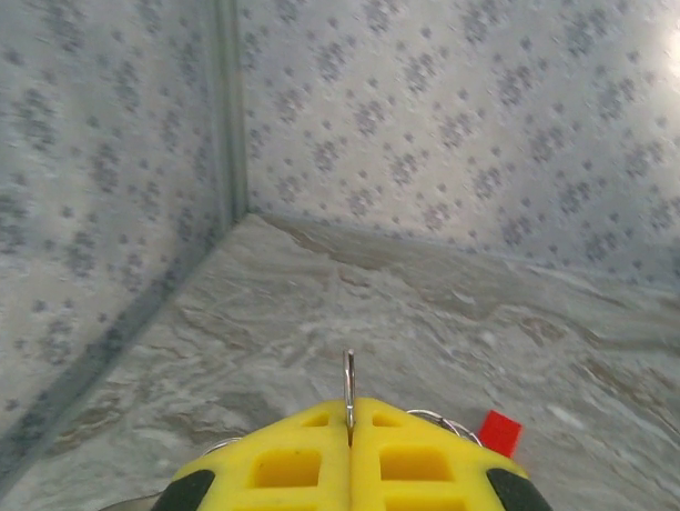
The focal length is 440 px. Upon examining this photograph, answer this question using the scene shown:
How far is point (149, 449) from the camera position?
361 millimetres

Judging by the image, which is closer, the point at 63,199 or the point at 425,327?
the point at 63,199

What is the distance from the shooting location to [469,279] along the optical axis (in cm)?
58.1

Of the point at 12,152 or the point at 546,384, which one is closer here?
the point at 12,152

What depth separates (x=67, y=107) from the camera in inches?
14.66

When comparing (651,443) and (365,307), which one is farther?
(365,307)

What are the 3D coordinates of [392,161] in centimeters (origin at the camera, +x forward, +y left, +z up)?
(62.1, -7.5, 13.3)

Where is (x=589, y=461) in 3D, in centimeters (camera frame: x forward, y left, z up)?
(37.5, -22.0, -18.1)

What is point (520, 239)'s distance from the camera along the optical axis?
63.3cm

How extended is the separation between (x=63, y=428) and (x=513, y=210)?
58.1 centimetres

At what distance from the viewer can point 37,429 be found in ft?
1.318

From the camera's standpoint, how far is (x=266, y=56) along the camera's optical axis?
1.925 feet

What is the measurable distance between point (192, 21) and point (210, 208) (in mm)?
250

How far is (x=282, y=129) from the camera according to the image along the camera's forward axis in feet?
2.092

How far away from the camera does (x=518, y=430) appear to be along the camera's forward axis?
0.362 meters

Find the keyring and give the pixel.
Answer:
(348, 382)

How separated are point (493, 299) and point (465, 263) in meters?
0.077

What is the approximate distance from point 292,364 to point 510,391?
22.2 centimetres
